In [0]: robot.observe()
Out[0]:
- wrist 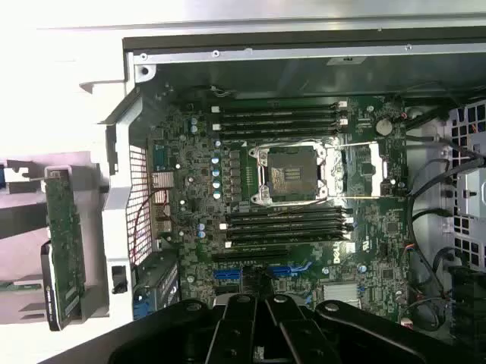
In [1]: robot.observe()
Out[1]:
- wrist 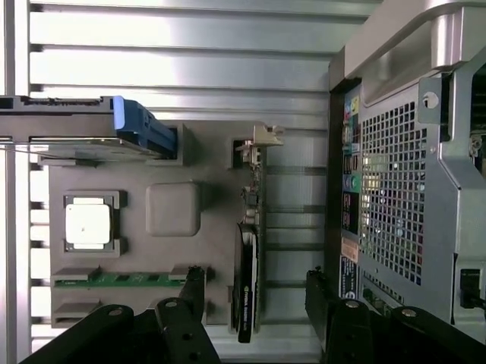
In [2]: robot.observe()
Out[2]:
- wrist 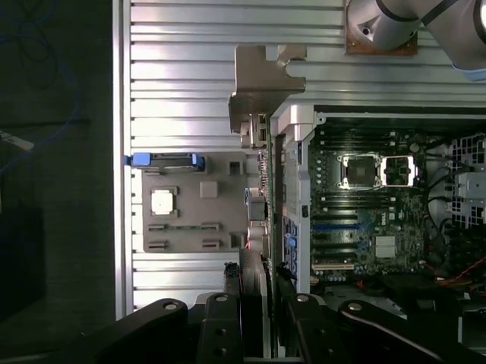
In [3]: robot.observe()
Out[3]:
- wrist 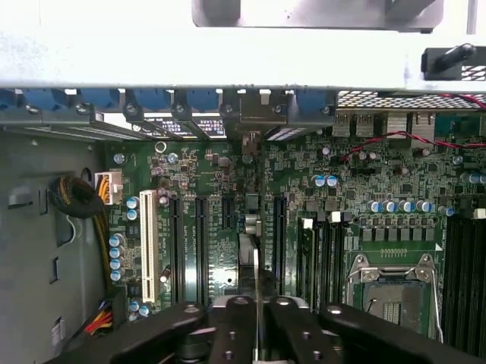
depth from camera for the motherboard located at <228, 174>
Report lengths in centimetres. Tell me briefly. Depth: 23.6 cm.
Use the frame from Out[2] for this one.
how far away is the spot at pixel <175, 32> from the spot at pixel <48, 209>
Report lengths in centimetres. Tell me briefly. Roughly 124.6 cm.
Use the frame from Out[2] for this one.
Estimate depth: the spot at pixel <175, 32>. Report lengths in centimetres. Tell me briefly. About 63.0 cm from the camera.
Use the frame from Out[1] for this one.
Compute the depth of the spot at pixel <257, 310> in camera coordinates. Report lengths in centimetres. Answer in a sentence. The depth is 23.5 cm.
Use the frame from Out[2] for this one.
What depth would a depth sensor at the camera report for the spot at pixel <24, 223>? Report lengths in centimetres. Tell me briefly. 145.9 cm.
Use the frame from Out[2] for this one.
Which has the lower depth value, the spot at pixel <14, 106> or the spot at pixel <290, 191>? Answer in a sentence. The spot at pixel <290, 191> is nearer.
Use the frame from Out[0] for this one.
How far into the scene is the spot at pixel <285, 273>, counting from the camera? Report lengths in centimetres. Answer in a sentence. That's 36.0 cm.
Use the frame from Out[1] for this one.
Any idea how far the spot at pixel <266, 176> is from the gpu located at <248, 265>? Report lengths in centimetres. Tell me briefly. About 11.0 cm, straight-line.
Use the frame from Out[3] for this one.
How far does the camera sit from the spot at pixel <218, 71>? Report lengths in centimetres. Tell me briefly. 8.3 cm, roughly.
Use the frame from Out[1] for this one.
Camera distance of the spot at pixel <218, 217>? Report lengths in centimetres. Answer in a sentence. I'd say 30.4 cm.
